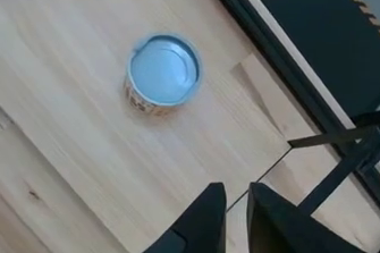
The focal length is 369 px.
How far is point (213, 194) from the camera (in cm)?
9.5
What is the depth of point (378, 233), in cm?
47.1
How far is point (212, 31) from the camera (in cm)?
43.8
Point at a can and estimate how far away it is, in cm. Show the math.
Location: (164, 74)
Edge pixels: (130, 59), (194, 91)
Size in pixels = √((194 − 130)² + (91 − 59)²) = 72 px
Actual size ≈ 6.2 cm
Distance from the camera = focal length × actual size ÷ size in pixels = 369 × 6.2 ÷ 72 = 31.8 cm
